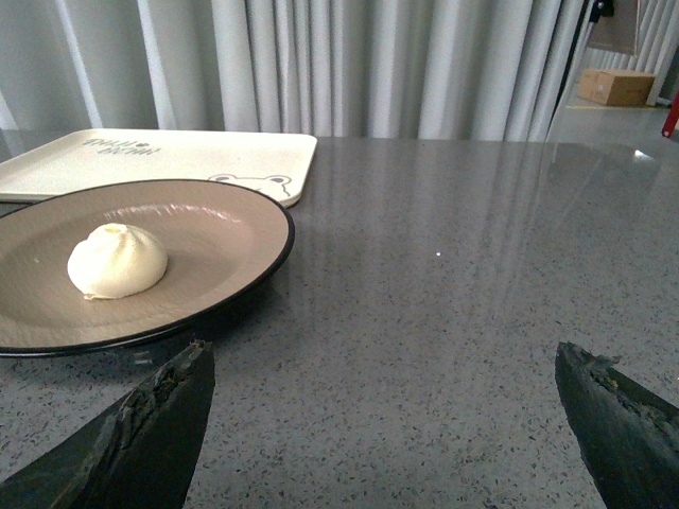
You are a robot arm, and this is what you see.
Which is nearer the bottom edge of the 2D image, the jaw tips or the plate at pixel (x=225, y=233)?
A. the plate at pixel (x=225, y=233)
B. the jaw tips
B
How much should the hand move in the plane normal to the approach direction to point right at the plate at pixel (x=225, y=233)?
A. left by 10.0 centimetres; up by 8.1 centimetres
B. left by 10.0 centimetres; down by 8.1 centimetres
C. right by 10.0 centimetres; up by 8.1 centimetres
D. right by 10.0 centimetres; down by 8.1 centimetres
B
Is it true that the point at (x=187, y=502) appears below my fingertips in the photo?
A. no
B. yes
B
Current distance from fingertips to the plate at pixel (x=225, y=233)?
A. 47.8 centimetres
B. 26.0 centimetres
B
